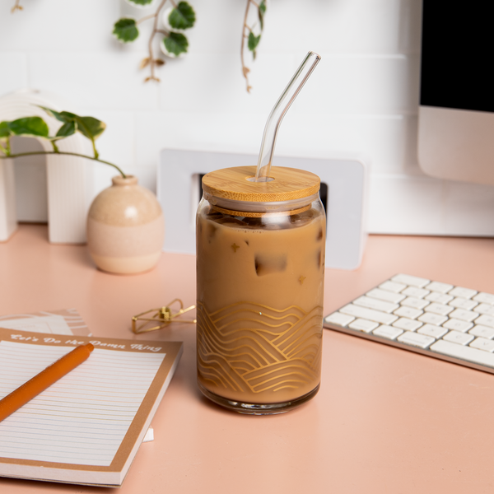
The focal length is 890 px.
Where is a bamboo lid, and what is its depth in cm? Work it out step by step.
Position in the image: (261, 189)
Edges: (202, 184), (319, 184)
Size in pixels = 319 - 202 = 117 px
Actual size ≈ 6.6 cm
Depth = focal length * actual size / size in pixels = 890 * 6.6 / 117 = 50.2 cm
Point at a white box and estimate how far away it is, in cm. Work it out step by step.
Position in the image: (328, 170)
Edges: (156, 187), (365, 210)
Size in pixels = sqrt((365 - 156)^2 + (210 - 187)^2) = 210 px
Actual size ≈ 18.3 cm
Depth = focal length * actual size / size in pixels = 890 * 18.3 / 210 = 77.6 cm
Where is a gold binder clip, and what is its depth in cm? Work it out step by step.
Position in the image: (160, 318)
Edges: (132, 325), (194, 308)
Size in pixels = sqrt((194 - 132)^2 + (325 - 308)^2) = 64 px
Actual size ≈ 4.7 cm
Depth = focal length * actual size / size in pixels = 890 * 4.7 / 64 = 65.4 cm
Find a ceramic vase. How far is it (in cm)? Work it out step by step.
Position in the image: (125, 228)
Edges: (125, 178), (125, 273)
Size in pixels = 273 - 178 = 95 px
Actual size ≈ 7.9 cm
Depth = focal length * actual size / size in pixels = 890 * 7.9 / 95 = 74.0 cm
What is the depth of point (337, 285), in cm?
73.2
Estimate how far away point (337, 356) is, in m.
0.60
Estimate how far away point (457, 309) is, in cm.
65.1
